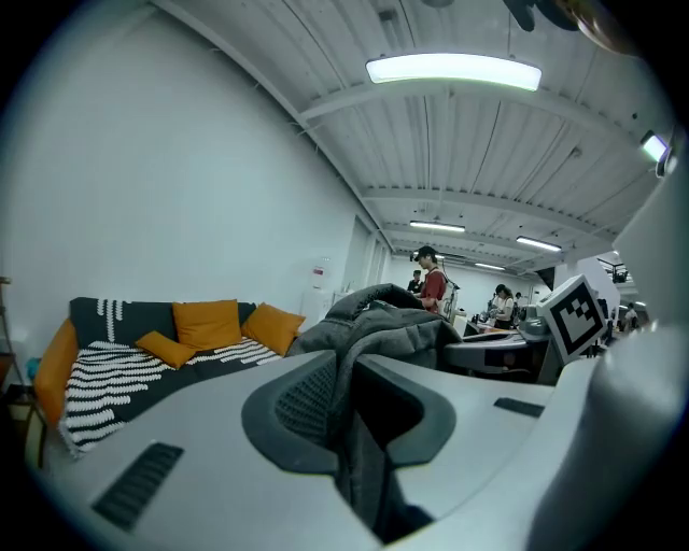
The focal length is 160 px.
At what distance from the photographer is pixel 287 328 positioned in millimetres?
1453

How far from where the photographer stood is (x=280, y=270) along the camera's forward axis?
2104mm

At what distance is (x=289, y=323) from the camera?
1494 mm

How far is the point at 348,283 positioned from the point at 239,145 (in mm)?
3455

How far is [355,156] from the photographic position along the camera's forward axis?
2.535m

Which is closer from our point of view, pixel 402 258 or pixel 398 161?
pixel 398 161

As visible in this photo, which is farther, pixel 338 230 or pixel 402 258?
pixel 402 258

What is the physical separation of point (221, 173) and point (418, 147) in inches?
102.92

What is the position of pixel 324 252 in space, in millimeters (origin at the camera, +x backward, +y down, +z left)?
(-2983, -391, 439)

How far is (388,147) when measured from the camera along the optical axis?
217.8cm

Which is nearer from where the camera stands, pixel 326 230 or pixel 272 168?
pixel 272 168

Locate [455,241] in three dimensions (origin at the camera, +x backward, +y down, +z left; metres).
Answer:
(-4.844, -1.068, -3.603)

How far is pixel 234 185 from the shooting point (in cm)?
133.8

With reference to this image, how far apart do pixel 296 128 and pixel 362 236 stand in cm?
307.9

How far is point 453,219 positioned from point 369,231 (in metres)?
2.427

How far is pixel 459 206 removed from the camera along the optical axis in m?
3.216

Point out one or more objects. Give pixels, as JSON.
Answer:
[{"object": "grey fabric", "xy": [376, 323]}]

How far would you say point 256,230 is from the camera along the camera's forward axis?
1.691m
